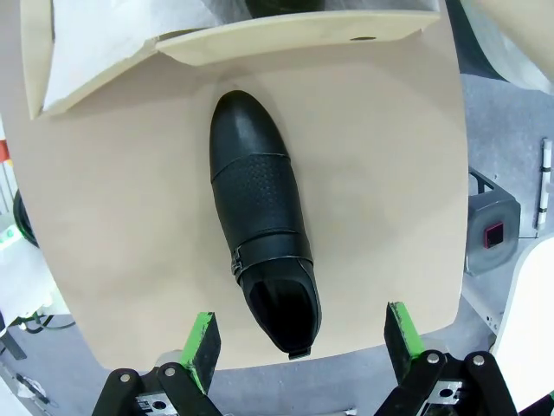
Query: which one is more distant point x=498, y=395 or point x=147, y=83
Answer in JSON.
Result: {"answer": "point x=147, y=83"}
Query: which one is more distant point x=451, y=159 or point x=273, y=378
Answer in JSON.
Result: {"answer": "point x=273, y=378"}
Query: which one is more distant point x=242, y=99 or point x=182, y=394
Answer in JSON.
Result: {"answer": "point x=242, y=99"}
